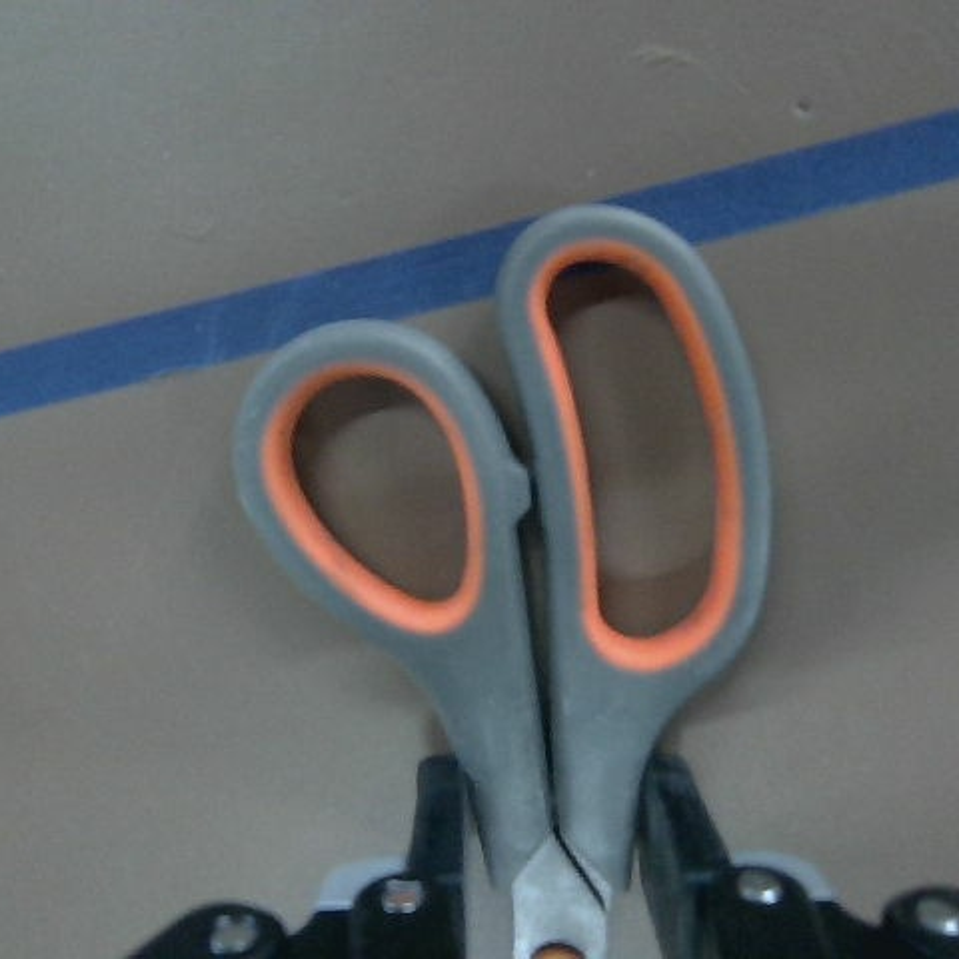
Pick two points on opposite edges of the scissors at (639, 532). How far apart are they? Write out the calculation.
Physical size ≈ 6.5 cm
Edges: (409, 672), (766, 456)
Size in pixels = sqrt((766 - 409)^2 + (672 - 456)^2) = 417 px
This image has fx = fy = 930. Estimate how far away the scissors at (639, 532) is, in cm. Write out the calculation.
Distance from the camera = focal length * physical size / size in pixels = 930 * 6.5 / 417 = 14.5 cm
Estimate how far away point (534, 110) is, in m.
0.141
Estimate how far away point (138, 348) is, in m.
0.148
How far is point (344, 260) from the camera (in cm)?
14.5
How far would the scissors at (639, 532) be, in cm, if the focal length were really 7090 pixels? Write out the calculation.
Distance from the camera = focal length * physical size / size in pixels = 7090 * 6.5 / 417 = 110.5 cm
